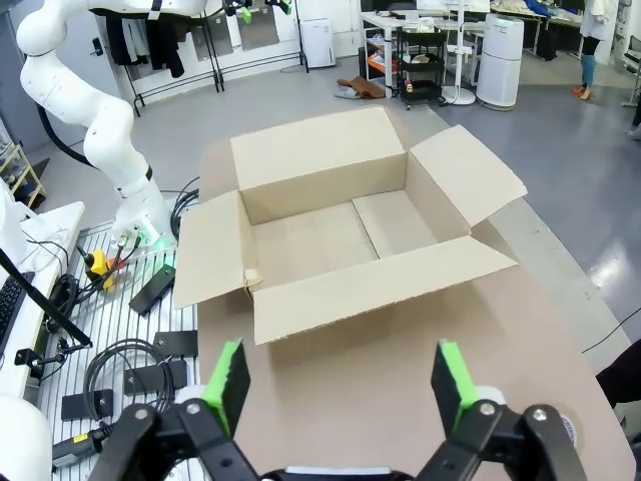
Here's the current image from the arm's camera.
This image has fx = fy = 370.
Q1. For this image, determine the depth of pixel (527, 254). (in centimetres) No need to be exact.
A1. Around 156 cm

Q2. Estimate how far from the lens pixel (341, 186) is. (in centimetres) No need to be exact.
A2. Around 71 cm

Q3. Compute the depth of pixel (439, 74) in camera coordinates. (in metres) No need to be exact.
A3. Around 2.76 m

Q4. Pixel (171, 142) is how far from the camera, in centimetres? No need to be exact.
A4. Around 298 cm

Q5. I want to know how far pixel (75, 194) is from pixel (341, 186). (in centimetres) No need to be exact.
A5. Around 277 cm

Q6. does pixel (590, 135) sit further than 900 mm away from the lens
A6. Yes

